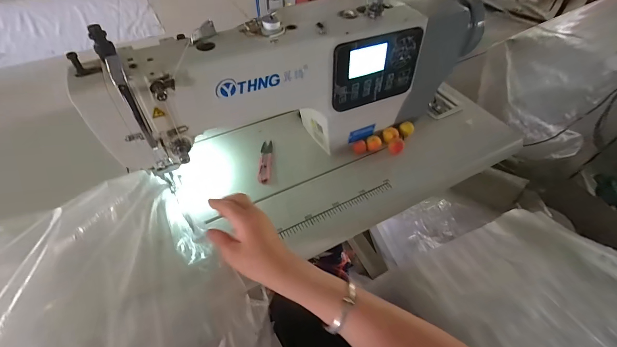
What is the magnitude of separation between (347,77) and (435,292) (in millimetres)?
532

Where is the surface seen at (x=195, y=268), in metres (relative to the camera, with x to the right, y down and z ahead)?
(-0.151, 0.126, 0.391)

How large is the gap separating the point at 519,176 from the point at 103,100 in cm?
115.5

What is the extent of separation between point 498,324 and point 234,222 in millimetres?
608

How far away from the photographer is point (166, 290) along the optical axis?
36.8 cm

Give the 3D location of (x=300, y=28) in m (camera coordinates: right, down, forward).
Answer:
(-0.012, -0.191, 0.384)

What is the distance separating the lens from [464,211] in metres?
0.990

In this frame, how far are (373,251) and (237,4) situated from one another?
7.595 ft

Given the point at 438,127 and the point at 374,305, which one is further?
the point at 438,127

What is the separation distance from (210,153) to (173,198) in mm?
109

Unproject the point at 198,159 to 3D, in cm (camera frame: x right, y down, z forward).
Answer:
(-19.9, -2.6, 52.8)

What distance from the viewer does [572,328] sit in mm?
632

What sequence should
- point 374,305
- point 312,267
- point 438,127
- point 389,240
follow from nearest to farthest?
point 374,305 → point 312,267 → point 438,127 → point 389,240

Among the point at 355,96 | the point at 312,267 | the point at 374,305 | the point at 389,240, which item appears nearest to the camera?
the point at 374,305

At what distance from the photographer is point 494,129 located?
654 millimetres

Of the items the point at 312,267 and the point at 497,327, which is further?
the point at 497,327

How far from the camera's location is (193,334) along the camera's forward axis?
0.349 metres

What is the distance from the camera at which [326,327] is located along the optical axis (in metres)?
0.345

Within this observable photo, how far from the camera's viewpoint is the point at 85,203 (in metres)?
0.395

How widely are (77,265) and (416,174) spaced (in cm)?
60.7

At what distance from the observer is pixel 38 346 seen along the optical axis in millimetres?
317

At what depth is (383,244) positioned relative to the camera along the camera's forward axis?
1111 mm

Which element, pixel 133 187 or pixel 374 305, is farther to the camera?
pixel 133 187
